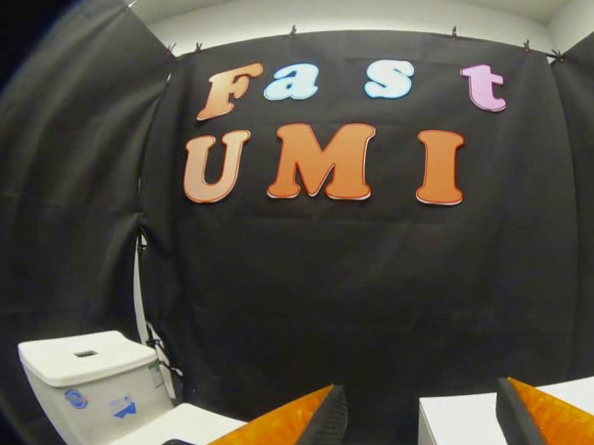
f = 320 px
The spot at pixel 201,141 is it farther from camera than the spot at pixel 450,443?
A. Yes
B. No
A. Yes

Along the viewing direction, how far away is the black cloth wall at pixel 375,306?
A. 107.3cm
B. 159.3cm
A. 107.3cm

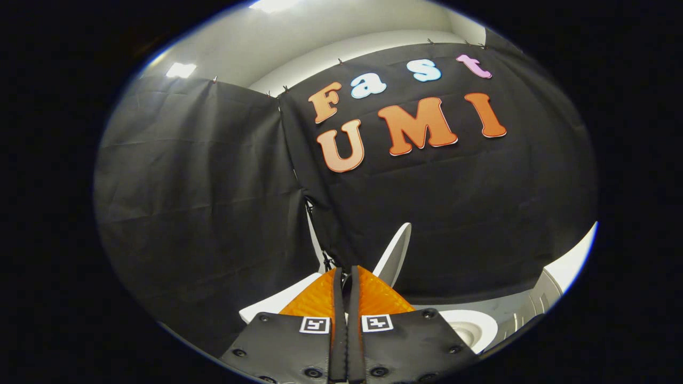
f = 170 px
The spot at pixel 270,258 is it farther from camera than the spot at pixel 278,122?
A. No
B. Yes
A. No

Along the viewing direction, how far away is the spot at pixel 302,184?
A. 30.3cm
B. 14.3cm
C. 64.3cm
D. 136.5cm
D. 136.5cm

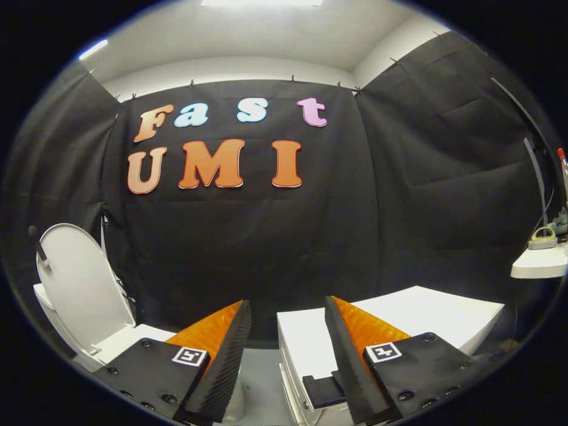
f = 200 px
Along the viewing direction, how far away is the spot at pixel 211,120?
A. 74.4cm
B. 174.0cm
C. 113.8cm
C. 113.8cm

